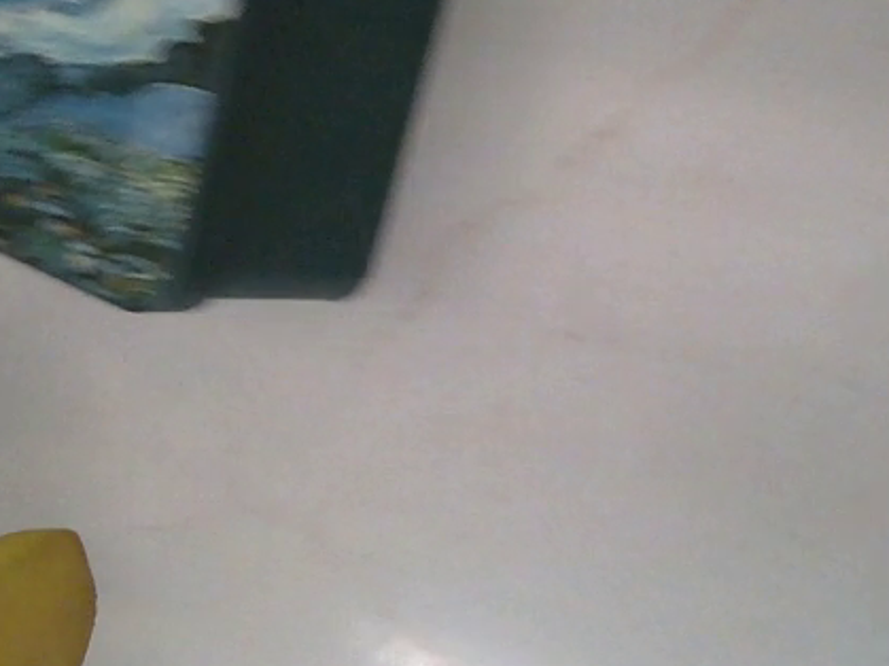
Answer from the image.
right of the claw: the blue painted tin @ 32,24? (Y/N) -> N
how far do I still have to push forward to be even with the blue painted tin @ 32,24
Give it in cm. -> 12.2cm
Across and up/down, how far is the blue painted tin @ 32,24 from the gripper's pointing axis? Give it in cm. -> left: 10.6cm and up: 4.0cm
